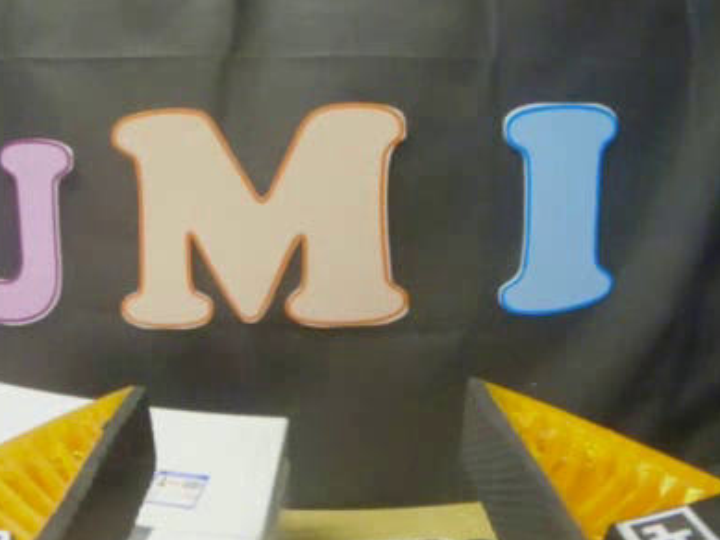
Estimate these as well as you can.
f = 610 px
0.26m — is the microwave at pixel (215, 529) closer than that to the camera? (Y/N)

N

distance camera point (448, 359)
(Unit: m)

0.74m

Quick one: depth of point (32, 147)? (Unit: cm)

70cm

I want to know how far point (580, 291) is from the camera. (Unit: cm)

74cm

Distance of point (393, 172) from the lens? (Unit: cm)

71cm

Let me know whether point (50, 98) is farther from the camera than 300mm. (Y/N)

Y

